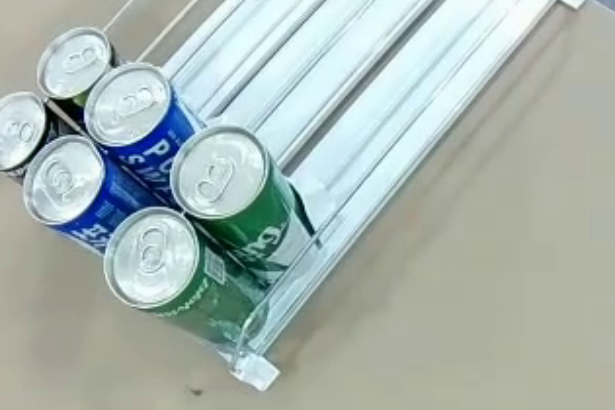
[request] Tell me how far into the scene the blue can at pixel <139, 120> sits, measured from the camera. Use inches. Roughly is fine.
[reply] It's 14 inches away.
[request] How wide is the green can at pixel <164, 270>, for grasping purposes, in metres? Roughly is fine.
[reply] 0.04 metres
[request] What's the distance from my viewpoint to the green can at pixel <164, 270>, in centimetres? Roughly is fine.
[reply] Roughly 34 centimetres.
